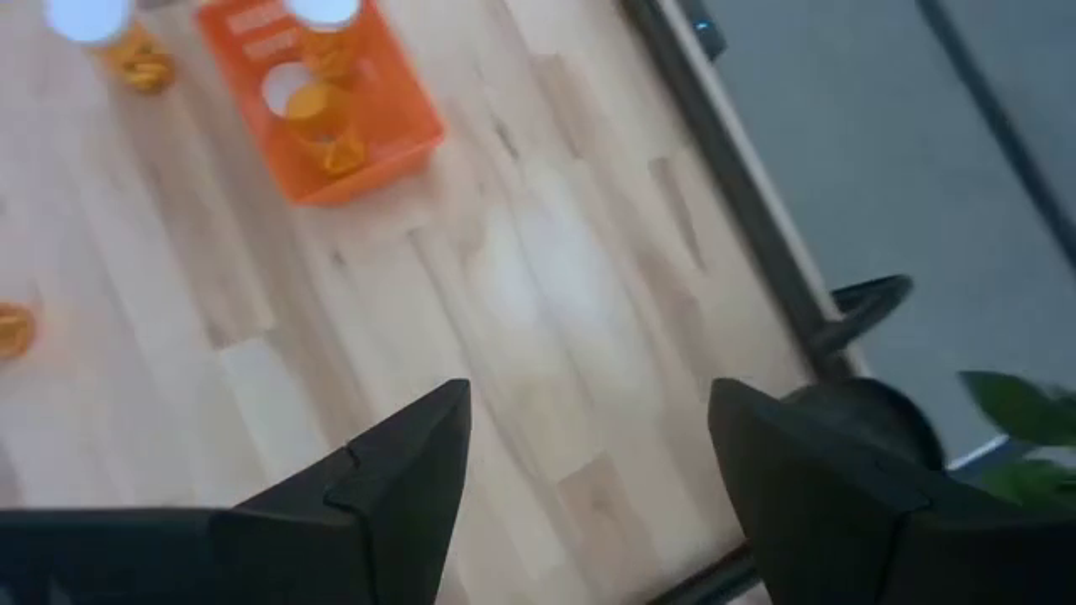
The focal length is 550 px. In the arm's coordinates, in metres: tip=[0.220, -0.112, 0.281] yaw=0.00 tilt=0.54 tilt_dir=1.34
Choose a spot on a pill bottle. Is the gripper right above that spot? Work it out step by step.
Pill bottle: at (98, 24)
Spot straight below the gripper: (499, 397)
Error right in the image ≈ -0.256 m
Error up in the image ≈ 0.228 m
Image right, in the arm's axes = (cos(yaw), sin(yaw)) = (cos(0.00), sin(0.00)) = (1.000, 0.000)
Image up, in the arm's axes = (-sin(yaw), cos(yaw)) = (0.000, 1.000)
Move = error right × image right + error up × image up = -0.256 × (1.000, 0.000) + 0.228 × (0.000, 1.000) = (-0.256, 0.228) m
New position = tip + move = (0.220, -0.112) + (-0.256, 0.228) = (-0.036, 0.116) m
Length of the move = √((-0.256)² + 0.228²) = 0.343 m
Lined up (within 0.02 m)? 0.343 ≥ 0.02, so no
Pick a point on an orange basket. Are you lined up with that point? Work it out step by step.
Orange basket: at (247, 27)
Spot straight below the gripper: (499, 397)
Error right in the image ≈ -0.182 m
Error up in the image ≈ 0.254 m
Image right, in the arm's axes = (cos(yaw), sin(yaw)) = (cos(0.00), sin(0.00)) = (1.000, 0.000)
Image up, in the arm's axes = (-sin(yaw), cos(yaw)) = (0.000, 1.000)
Move = error right × image right + error up × image up = -0.182 × (1.000, 0.000) + 0.254 × (0.000, 1.000) = (-0.182, 0.254) m
New position = tip + move = (0.220, -0.112) + (-0.182, 0.254) = (0.038, 0.142) m
Length of the move = √((-0.182)² + 0.254²) = 0.312 m
Lined up (within 0.02 m)? 0.312 ≥ 0.02, so no
